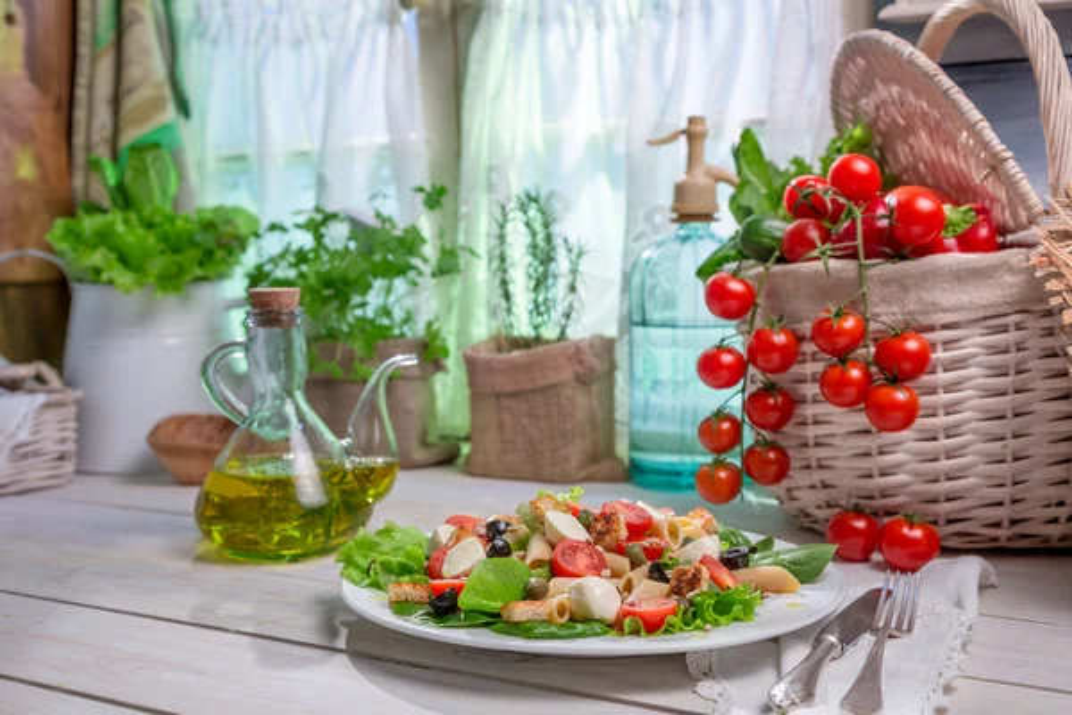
Side to side, the width of the burlap pot cover at (x=544, y=412) is about 11 cm.
Lengthwise, the salad on plate at (x=577, y=571) comes in at around 26 cm.
A gripper closing on the small terracotta pot at (x=190, y=444) needs an opening of about 7 cm.
The estimated width of the white flower pot at (x=138, y=365) is 13 cm.
In the real world, the longest dimension of the white plate at (x=620, y=646) is about 25 cm.
From the lens, the small terracotta pot at (x=190, y=444) is about 139 cm away.
